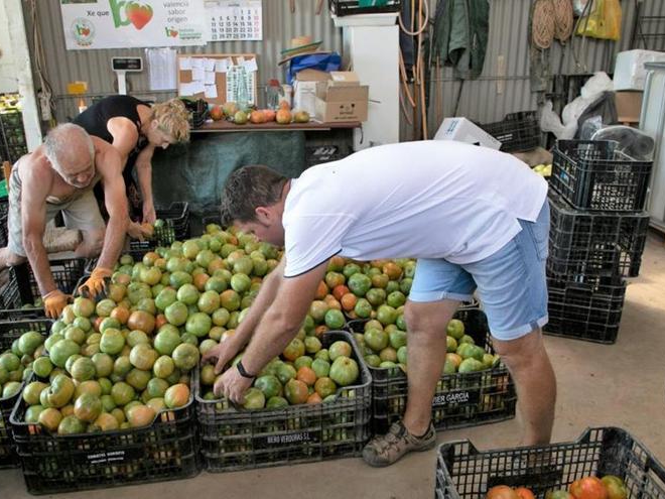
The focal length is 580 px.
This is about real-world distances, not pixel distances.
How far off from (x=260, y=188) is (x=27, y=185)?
1.96 metres

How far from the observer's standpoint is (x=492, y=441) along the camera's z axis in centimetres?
292

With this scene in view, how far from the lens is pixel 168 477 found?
260cm

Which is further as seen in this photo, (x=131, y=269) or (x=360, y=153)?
(x=131, y=269)

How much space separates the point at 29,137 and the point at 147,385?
201 inches

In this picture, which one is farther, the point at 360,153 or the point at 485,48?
the point at 485,48

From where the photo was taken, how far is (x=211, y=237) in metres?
3.79

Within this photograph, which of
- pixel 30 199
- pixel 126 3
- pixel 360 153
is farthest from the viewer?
pixel 126 3

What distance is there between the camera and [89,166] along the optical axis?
3226 millimetres

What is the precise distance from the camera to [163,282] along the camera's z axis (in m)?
3.23

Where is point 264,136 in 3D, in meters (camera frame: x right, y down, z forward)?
(-0.66, -1.09, 5.62)

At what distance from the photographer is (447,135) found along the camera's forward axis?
6890 mm

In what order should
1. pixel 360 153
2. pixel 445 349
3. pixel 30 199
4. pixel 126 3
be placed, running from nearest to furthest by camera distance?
pixel 360 153
pixel 445 349
pixel 30 199
pixel 126 3

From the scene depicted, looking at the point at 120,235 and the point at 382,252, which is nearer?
the point at 382,252

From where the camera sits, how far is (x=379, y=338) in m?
3.05

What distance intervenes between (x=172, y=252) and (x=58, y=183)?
2.76ft

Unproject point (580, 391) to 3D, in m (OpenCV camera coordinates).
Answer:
(1.36, 0.78, 3.31)

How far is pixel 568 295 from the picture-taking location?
3830 millimetres

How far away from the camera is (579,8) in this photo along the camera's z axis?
7339 mm

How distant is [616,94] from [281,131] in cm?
402

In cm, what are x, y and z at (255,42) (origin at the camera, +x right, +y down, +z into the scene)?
(-93, -250, 699)

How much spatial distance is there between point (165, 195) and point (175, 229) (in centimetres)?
140

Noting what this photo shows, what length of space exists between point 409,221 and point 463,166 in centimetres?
28
